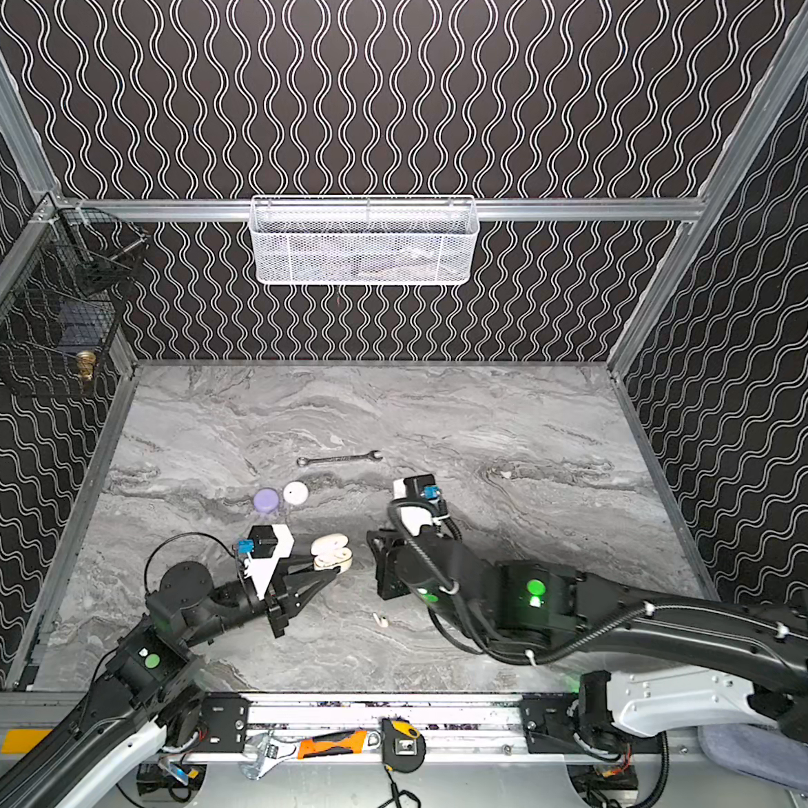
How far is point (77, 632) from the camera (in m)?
0.85
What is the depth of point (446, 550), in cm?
49.4
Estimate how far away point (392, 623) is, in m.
0.86
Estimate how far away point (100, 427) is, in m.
1.16
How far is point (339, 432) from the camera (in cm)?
110.9
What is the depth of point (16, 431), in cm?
85.7
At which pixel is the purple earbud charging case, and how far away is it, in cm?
(266, 500), 98.2 cm
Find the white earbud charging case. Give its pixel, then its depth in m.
(291, 488), 1.004 m
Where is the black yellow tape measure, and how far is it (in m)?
(399, 740), 0.722 m
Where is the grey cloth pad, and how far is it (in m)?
(753, 751), 0.718 m
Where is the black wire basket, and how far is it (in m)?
(52, 330), 0.949 m
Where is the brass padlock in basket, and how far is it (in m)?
(85, 359), 0.832 m
